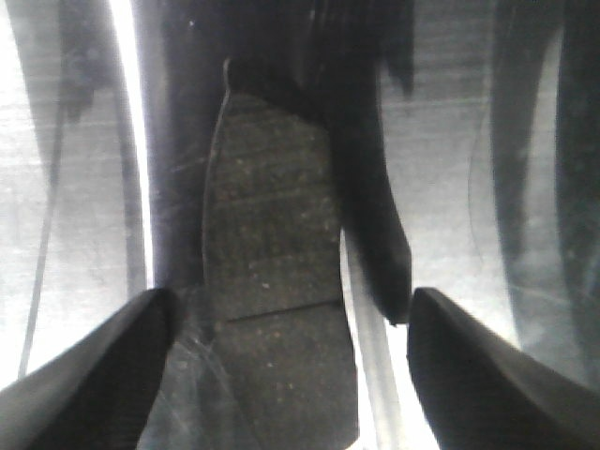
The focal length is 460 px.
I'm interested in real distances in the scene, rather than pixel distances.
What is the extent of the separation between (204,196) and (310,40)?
1.89 inches

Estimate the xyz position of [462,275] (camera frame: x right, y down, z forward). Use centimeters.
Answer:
(5.1, 2.1, 13.7)

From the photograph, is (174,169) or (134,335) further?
(174,169)

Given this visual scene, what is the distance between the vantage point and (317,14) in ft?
0.382

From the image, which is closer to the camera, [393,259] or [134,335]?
[134,335]

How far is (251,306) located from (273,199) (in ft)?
0.096

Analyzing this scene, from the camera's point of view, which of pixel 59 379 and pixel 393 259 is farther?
pixel 393 259

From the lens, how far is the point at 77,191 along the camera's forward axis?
124mm

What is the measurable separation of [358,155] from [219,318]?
5.8cm

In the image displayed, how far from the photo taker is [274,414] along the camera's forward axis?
12.9cm

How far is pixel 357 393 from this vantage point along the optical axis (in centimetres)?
12.9

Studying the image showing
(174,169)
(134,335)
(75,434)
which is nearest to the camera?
(75,434)

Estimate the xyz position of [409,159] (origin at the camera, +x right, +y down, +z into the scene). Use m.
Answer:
(0.033, -0.012, 0.129)

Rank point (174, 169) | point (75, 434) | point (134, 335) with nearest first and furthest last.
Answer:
1. point (75, 434)
2. point (134, 335)
3. point (174, 169)

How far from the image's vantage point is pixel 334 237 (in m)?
0.122

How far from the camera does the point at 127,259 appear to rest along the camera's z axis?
0.128 meters

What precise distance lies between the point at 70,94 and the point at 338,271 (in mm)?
83

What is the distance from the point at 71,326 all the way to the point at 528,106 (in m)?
0.140

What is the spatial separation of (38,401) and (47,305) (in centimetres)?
6.6

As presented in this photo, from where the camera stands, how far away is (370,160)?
127 millimetres

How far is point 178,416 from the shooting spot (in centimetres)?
13.9

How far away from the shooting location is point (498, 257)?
0.137 m

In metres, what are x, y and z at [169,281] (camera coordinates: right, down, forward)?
(-0.033, 0.022, 0.129)
